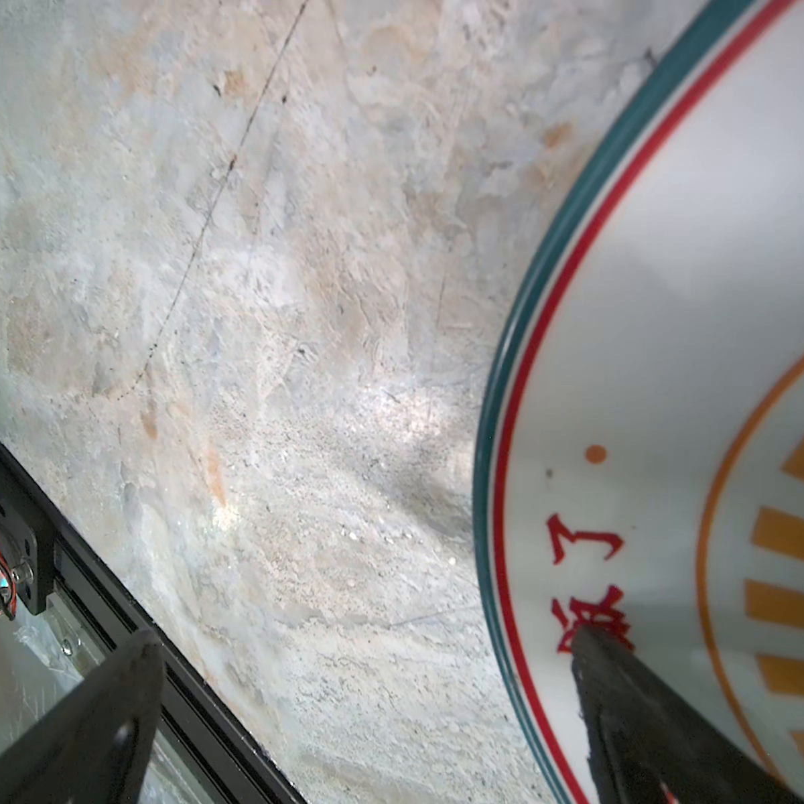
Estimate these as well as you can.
The arm's lateral step to align the jaws with the white plate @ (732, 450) is 6.5 centimetres to the right.
In this camera frame, the fingers aim at the white plate once they move up.
